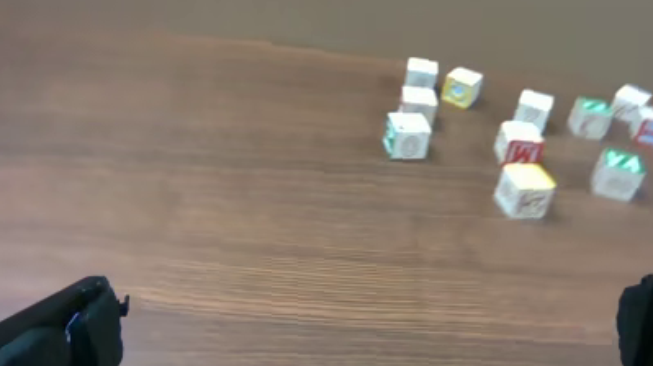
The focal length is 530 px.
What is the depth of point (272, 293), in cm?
30.5
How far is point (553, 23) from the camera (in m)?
0.621
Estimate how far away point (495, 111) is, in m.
0.550
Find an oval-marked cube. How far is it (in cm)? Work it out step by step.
Location: (617, 175)
Edge pixels: (595, 169), (641, 181)
Size in the image = √((641 - 595)² + (181 - 169)²) = 48 px
Real size ≈ 3.7 cm
Depth = focal length · real size / size in the image = 530 · 3.7 / 48 = 40.9 cm
